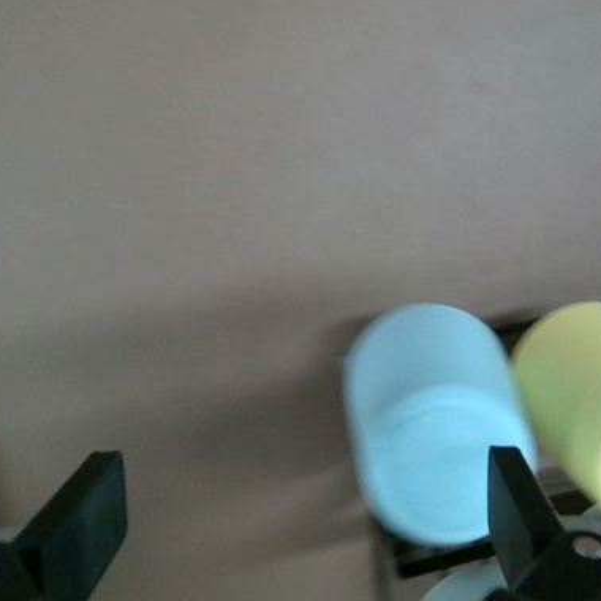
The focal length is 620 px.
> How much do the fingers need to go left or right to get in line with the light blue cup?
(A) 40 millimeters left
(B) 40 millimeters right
B
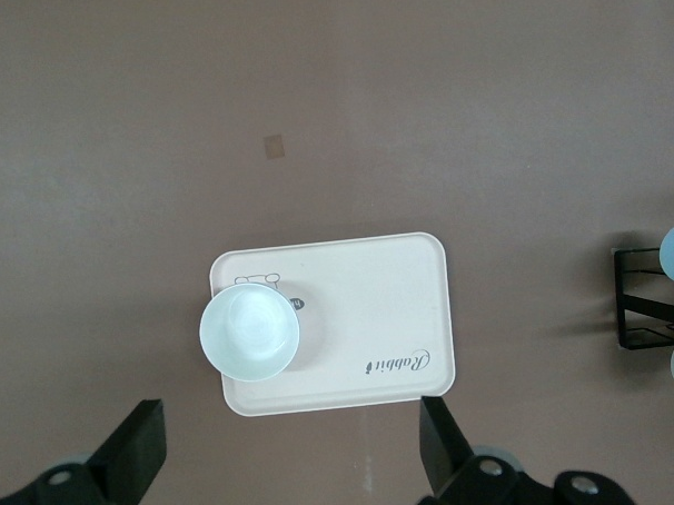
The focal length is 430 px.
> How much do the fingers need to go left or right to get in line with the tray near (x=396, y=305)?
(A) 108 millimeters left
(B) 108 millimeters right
B
